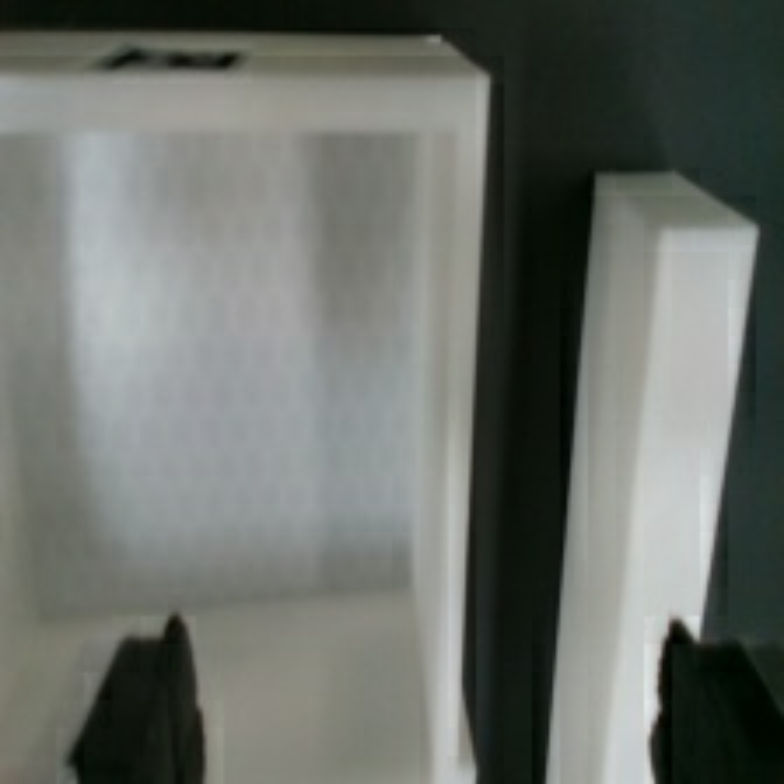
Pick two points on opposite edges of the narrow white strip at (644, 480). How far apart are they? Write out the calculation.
True span ≈ 3.5 cm
Edge pixels: (572, 474), (718, 487)
Apparent span = √((718 - 572)² + (487 - 474)²) = 147 px
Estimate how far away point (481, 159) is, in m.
0.087
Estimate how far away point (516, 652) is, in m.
0.163
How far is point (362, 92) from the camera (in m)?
0.084
